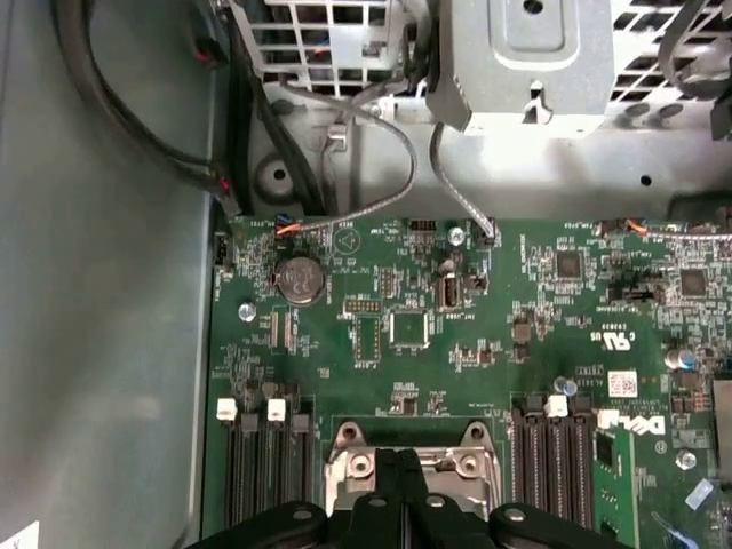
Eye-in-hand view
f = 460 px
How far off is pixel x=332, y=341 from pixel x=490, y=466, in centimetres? 9 cm
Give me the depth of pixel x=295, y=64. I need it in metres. 0.20 m
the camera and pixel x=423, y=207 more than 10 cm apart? yep
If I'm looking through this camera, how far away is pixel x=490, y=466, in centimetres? 19 cm
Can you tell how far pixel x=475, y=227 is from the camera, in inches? 8 in
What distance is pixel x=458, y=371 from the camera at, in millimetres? 201 mm
